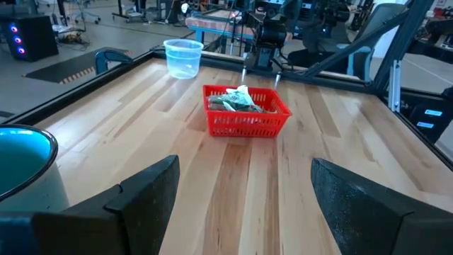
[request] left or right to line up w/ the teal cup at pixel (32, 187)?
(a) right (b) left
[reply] b
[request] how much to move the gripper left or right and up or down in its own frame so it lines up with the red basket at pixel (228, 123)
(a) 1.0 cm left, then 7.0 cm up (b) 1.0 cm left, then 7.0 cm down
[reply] b
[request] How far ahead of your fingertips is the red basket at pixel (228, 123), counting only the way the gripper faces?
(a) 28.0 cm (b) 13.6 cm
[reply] a
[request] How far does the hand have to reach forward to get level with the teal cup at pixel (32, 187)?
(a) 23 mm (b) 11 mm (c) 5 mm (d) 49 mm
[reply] d
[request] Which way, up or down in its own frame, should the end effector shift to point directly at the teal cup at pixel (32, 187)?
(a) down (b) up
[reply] a
